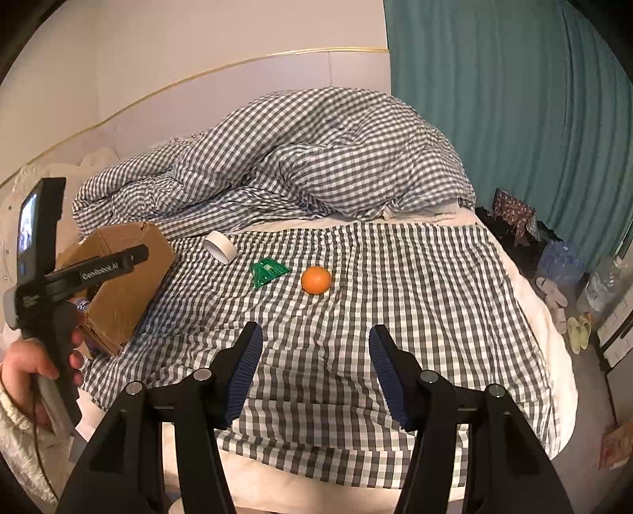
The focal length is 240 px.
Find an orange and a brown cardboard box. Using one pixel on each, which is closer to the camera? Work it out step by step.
Orange: pixel (315, 279), depth ≈ 43.7 cm
Brown cardboard box: pixel (119, 302), depth ≈ 34.4 cm
Depths: 34.4 < 43.7
Closer: brown cardboard box
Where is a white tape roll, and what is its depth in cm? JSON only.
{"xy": [218, 245], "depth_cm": 50.0}
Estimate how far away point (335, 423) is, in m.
0.254
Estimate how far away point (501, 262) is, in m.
0.399
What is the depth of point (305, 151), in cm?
52.3
